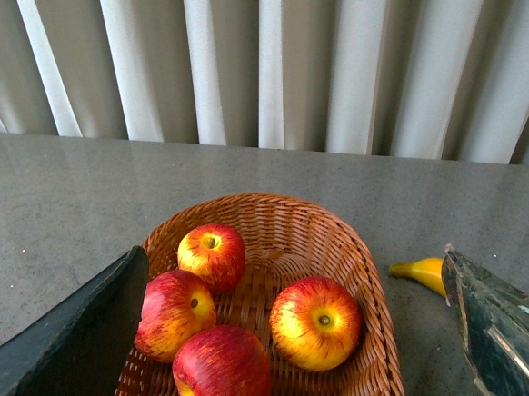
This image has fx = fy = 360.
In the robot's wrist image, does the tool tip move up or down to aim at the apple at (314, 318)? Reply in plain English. For the fingers to point right at the apple at (314, 318), the wrist-cam view says move down.
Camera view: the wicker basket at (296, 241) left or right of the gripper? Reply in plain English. The wicker basket is positioned to the gripper's right.
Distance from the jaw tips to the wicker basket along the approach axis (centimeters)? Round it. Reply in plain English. Along the tool axis, the wicker basket sits beyond the tool tip by 26 cm.
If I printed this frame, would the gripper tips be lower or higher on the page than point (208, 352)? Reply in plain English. In the frame, the gripper tips appear higher than point (208, 352).
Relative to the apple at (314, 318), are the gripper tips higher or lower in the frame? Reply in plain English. In the frame, the gripper tips appear higher than the apple at (314, 318).
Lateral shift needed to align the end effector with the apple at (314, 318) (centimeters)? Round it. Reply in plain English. The left/right gap between the gripper fingers and the apple at (314, 318) measures 4 cm to the right.
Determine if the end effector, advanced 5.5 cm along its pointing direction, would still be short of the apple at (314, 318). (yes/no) yes
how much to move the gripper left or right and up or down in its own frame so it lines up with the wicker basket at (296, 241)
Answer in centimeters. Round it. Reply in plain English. In the gripper's frame, pointing the fingers straight at the wicker basket at (296, 241) calls for a shift of 4 cm to the right and 21 cm down.
